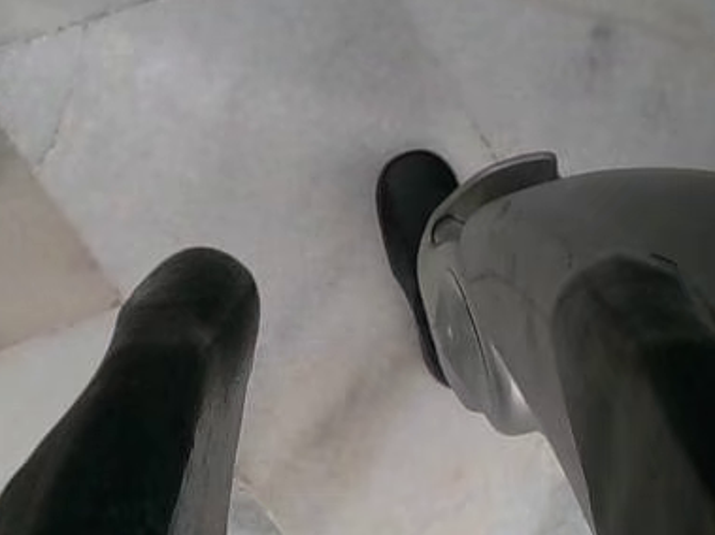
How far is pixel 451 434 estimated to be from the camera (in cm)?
62.2

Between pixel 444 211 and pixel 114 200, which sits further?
pixel 114 200

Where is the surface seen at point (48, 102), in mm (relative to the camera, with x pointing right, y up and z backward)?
(-235, 125, -573)

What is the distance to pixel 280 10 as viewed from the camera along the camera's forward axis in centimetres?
56.7

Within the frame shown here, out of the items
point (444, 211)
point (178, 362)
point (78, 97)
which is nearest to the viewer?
point (178, 362)

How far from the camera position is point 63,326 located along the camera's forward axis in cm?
60.0

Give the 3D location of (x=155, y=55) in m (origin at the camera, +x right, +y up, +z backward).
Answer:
(-0.152, 0.159, -0.569)

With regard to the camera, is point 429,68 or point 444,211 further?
point 429,68

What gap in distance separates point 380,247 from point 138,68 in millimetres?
229

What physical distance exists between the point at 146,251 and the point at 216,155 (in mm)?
93

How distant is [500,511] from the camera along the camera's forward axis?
0.632m

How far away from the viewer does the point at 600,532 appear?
9.3 centimetres

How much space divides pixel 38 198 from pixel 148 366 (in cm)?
56.6

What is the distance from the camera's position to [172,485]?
61mm

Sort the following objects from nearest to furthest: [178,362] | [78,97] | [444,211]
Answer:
[178,362]
[444,211]
[78,97]

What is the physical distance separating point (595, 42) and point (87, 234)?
0.416 m

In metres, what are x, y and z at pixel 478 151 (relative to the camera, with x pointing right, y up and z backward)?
(0.093, 0.089, -0.588)

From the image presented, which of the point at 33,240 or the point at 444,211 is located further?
the point at 33,240

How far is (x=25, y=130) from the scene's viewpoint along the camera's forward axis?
1.891 feet

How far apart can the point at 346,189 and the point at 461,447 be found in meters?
0.230

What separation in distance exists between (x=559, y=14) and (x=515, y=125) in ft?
0.288

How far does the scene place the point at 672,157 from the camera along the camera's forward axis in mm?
591

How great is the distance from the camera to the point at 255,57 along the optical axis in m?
0.572
